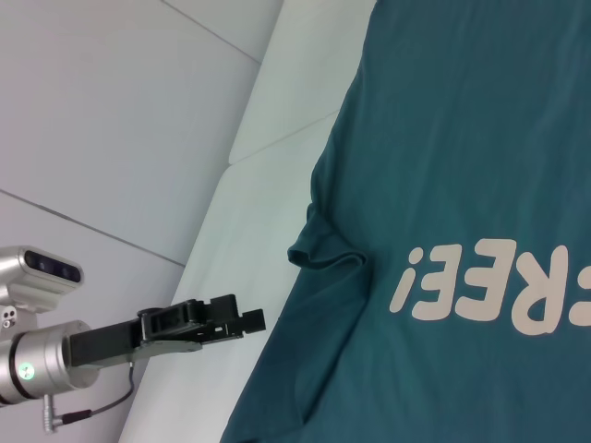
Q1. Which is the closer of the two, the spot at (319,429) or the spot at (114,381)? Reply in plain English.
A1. The spot at (319,429), it seems.

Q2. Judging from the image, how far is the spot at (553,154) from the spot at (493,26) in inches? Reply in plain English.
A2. Somewhere around 6.0 inches.

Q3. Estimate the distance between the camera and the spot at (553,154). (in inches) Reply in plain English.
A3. The camera is 13.6 inches from the spot at (553,154).

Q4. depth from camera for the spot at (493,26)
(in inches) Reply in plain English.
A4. Close to 17.6 inches.

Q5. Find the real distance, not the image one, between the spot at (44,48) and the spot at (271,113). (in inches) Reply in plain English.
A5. Best guess: 12.9 inches.

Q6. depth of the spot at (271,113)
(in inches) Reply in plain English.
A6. The spot at (271,113) sits about 32.1 inches away.

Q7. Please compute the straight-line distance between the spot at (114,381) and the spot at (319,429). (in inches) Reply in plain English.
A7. approx 21.0 inches

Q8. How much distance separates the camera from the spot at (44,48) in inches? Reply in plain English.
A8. Approximately 31.1 inches.

